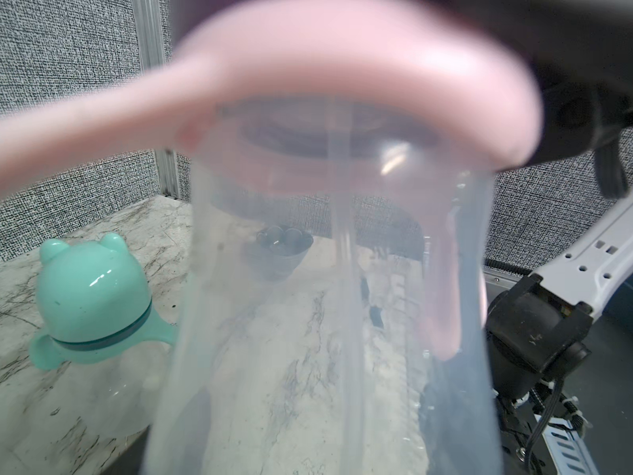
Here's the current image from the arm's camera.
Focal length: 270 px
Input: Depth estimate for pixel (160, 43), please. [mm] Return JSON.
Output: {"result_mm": 573}
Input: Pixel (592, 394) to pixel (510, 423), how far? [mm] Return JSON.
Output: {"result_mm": 183}
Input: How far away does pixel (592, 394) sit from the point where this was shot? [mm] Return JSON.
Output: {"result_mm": 390}
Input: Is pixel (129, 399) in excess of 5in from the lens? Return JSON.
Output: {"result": true}
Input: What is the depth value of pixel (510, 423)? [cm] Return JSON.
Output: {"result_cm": 31.7}
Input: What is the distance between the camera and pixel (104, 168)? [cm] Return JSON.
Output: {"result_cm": 55.1}
